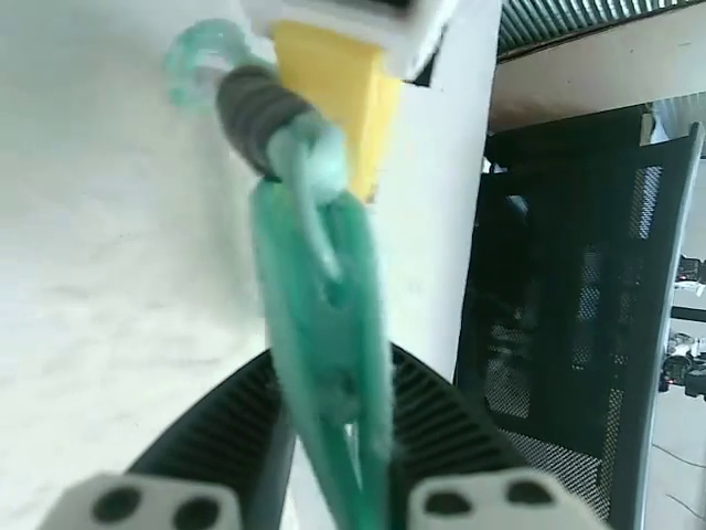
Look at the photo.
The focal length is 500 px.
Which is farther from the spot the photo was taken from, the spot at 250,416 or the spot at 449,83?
The spot at 449,83
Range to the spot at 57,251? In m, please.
0.221 meters
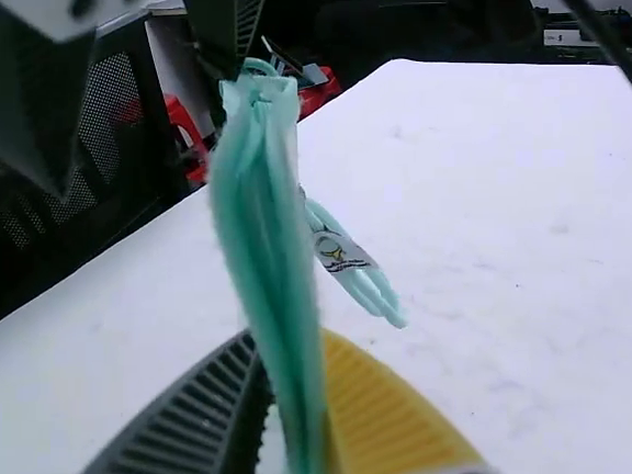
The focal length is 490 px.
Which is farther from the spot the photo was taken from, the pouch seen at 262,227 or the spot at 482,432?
The spot at 482,432
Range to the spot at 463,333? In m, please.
0.316 meters
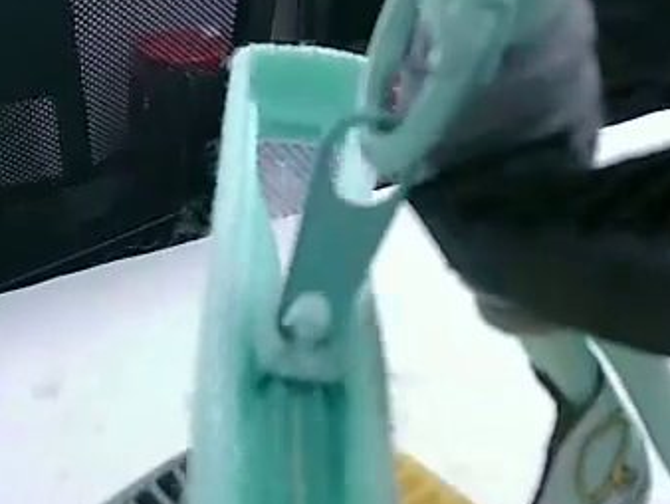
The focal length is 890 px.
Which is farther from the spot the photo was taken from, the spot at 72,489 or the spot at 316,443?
The spot at 72,489
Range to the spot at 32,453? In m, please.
0.399 meters
